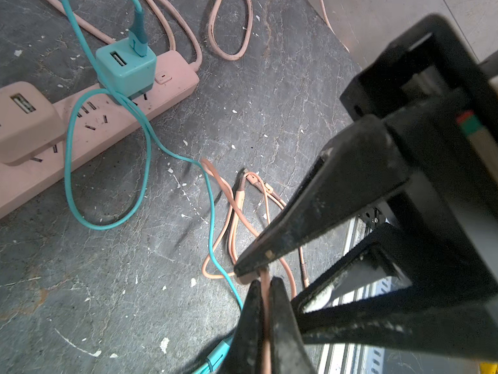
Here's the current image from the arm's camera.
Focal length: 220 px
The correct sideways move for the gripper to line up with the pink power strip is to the left.
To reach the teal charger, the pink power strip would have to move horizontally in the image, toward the right.
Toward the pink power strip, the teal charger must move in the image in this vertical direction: down.
